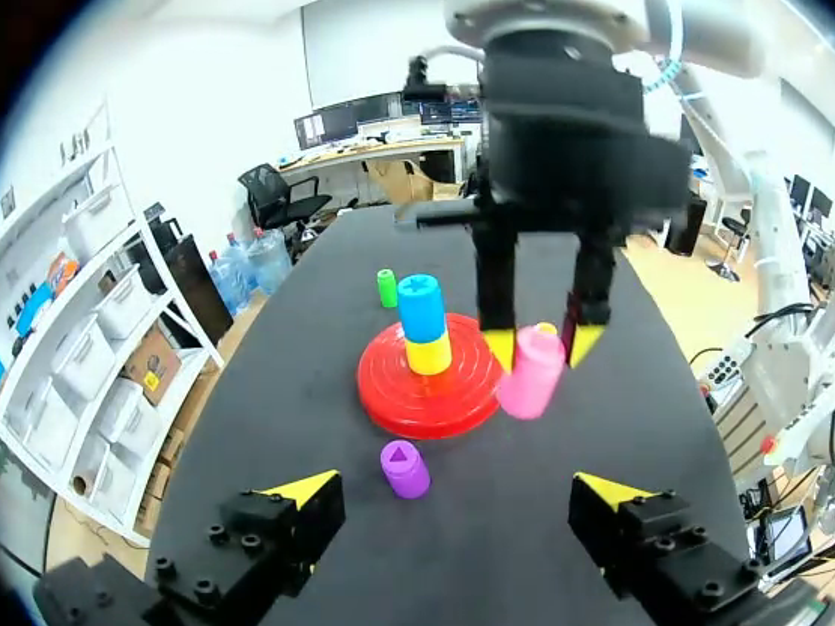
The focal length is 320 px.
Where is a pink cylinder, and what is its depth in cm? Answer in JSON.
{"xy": [531, 372], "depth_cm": 19.8}
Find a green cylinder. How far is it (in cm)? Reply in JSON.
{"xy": [388, 288], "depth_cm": 44.2}
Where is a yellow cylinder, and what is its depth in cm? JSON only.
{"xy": [429, 354], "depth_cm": 31.7}
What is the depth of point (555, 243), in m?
0.574
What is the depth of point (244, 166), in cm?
168.3
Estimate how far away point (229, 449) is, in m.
0.304
